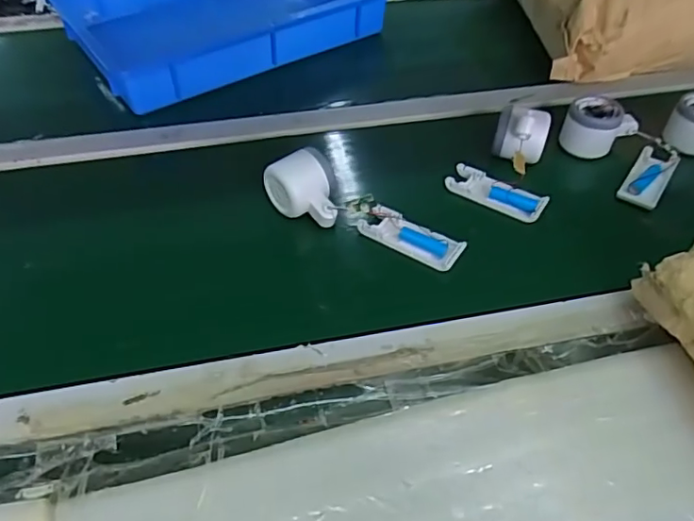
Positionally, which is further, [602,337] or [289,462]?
[602,337]

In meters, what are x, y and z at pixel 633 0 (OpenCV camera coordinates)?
(0.340, -0.309, 0.651)

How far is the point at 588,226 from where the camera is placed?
0.575 metres

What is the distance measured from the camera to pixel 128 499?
1.218 feet

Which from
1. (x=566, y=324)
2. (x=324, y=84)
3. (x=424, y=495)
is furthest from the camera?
(x=324, y=84)

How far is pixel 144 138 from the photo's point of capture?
0.646 meters

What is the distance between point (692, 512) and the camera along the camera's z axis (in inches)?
14.69

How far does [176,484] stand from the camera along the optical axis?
1.248 feet

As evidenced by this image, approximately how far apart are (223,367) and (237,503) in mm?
111

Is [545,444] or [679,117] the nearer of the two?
[545,444]

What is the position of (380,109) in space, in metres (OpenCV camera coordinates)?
(0.044, -0.197, 0.717)

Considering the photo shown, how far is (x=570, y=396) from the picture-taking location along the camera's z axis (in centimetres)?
42.1

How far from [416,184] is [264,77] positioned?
1.127 feet

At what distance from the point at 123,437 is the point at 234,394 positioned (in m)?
0.085

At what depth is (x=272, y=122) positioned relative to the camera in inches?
26.88

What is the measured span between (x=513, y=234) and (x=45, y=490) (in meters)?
0.464

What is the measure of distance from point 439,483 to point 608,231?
330 millimetres

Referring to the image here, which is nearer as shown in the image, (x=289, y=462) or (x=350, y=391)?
(x=289, y=462)

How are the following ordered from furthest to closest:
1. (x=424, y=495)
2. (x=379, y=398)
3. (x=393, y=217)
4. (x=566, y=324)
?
(x=393, y=217) > (x=566, y=324) > (x=379, y=398) > (x=424, y=495)

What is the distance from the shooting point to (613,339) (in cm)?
46.0

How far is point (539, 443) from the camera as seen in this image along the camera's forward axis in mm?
395

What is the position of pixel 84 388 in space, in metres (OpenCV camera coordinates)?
(-0.207, 0.101, 0.433)

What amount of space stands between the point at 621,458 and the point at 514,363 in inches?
3.91
